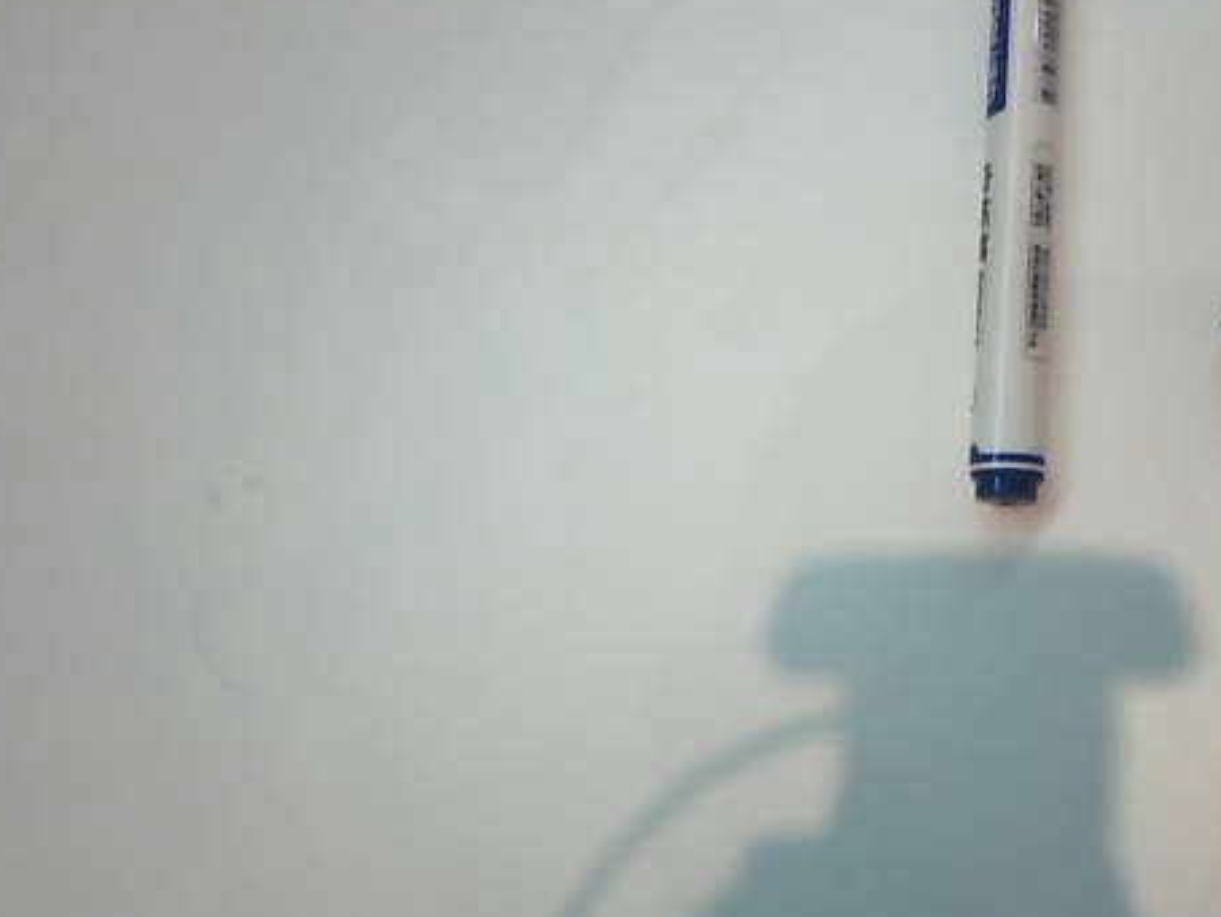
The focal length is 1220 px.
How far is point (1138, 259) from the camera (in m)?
0.26
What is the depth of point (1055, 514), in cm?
25.6
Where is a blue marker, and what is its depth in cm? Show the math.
Location: (1015, 305)
Edges: (984, 211), (1054, 214)
Size in the image = √((1054 − 984)² + (214 − 211)²) = 70 px
Physical size ≈ 1.4 cm
Depth = focal length × physical size / size in the image = 1220 × 1.4 / 70 = 24.4 cm
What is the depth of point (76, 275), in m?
0.35
